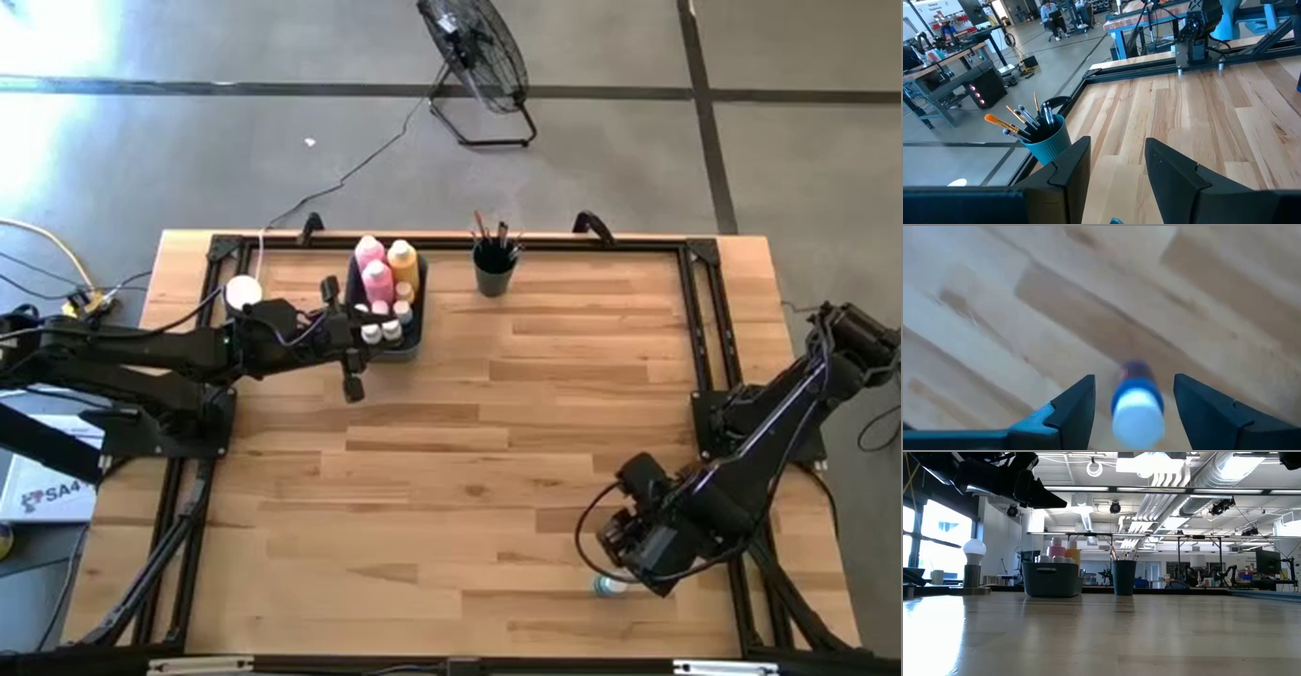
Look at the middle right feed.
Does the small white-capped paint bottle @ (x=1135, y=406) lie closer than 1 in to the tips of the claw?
Yes
